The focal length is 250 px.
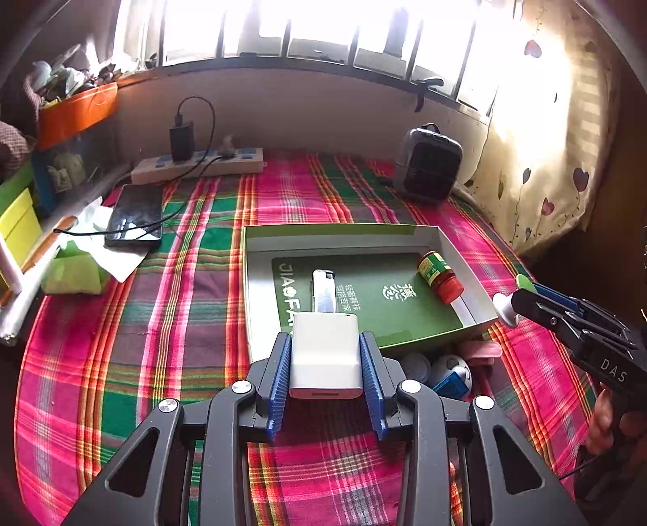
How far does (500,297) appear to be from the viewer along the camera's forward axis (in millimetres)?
163

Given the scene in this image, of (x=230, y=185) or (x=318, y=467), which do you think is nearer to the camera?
(x=318, y=467)

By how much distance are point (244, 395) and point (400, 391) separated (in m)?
0.05

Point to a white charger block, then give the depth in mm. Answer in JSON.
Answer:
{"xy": [325, 356], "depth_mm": 106}

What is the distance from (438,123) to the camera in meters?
0.49

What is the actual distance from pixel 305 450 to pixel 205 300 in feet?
0.51

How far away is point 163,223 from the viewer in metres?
0.28

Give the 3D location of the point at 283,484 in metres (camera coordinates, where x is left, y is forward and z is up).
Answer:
(0.026, 0.120, -0.138)

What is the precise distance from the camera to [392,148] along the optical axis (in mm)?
537

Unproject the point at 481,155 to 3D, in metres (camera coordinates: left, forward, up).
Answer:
(-0.413, 0.498, 0.312)

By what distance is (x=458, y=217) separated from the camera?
430 mm

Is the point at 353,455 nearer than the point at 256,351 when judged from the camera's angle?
Yes

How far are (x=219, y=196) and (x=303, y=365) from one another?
1.043 ft

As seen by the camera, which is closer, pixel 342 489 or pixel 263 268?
pixel 342 489

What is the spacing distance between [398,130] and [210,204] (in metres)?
0.46

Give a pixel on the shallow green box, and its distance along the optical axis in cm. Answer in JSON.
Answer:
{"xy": [259, 239], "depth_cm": 25.3}

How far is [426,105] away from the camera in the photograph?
45.6cm

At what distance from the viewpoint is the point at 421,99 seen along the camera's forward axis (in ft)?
1.44

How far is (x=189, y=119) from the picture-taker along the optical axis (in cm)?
40.2
